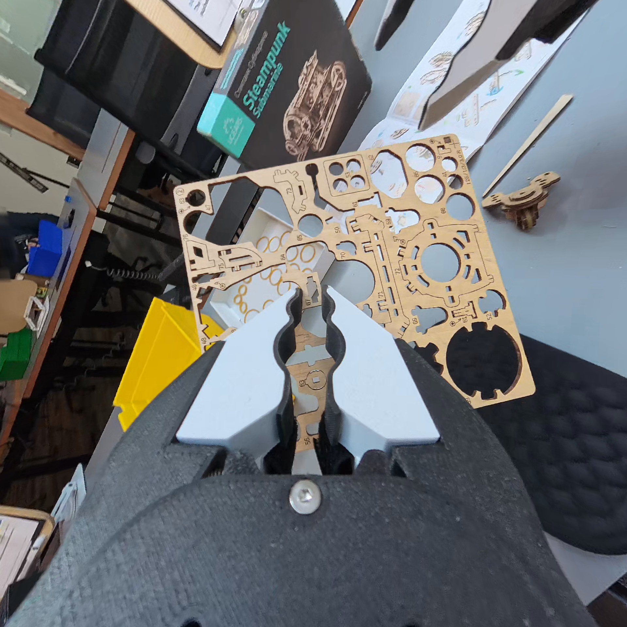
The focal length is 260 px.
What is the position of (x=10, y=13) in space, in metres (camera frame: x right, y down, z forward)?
(-2.646, -2.614, 2.295)

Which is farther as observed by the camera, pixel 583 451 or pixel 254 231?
pixel 254 231

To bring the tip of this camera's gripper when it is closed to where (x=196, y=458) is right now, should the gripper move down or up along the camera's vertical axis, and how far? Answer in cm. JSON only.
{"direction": "down", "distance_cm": 4.8}

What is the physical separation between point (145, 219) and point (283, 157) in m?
3.089

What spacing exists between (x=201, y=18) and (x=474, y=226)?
1.451ft

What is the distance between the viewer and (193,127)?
1.186 metres

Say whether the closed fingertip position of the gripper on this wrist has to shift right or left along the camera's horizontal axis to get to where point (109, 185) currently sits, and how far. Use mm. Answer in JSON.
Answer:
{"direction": "left", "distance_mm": 1020}

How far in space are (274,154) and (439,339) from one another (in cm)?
30.8

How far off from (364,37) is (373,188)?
42.3 centimetres

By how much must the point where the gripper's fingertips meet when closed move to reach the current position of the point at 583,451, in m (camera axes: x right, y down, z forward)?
(0.193, 0.113, 0.034)

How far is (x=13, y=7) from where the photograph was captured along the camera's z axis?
7.489ft

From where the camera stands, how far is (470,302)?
0.155 m

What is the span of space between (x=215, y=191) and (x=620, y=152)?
2.024 feet

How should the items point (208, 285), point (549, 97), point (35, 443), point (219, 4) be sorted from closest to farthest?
point (208, 285) < point (549, 97) < point (219, 4) < point (35, 443)

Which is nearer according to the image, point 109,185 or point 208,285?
point 208,285

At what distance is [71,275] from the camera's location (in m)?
1.390

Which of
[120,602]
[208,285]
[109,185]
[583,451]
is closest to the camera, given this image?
[120,602]

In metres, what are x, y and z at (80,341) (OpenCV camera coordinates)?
(-2.179, 0.261, 2.457)

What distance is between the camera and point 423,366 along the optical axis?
84mm

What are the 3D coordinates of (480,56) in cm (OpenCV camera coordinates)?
(9.9, -15.3, 15.7)

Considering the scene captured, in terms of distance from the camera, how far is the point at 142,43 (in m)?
0.931

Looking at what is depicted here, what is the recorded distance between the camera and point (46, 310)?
1523mm

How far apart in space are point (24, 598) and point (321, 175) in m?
1.035

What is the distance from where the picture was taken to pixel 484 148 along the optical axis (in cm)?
27.7

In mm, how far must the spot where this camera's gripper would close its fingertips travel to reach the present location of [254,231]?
341

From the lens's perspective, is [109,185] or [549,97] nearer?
[549,97]

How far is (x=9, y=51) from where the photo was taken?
2417mm
